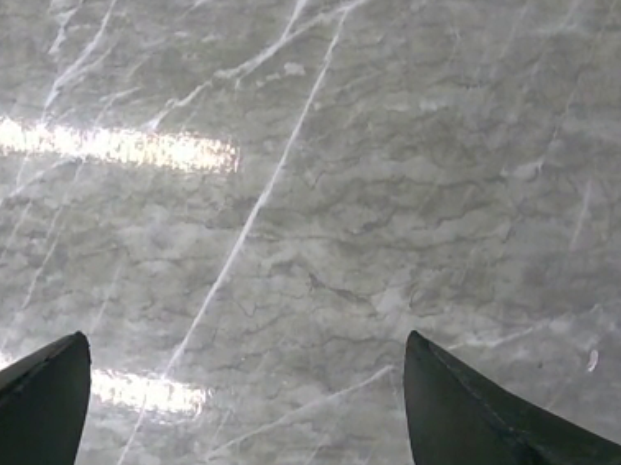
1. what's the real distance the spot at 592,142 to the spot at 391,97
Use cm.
Close to 8.3 cm.
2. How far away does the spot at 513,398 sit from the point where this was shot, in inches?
Its depth is about 4.1 in.
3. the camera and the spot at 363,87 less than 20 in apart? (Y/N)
Y
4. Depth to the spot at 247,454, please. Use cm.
The spot at 247,454 sits about 28.3 cm away.
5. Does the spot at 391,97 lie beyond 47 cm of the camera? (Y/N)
N
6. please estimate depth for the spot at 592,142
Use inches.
Around 10.7 in.
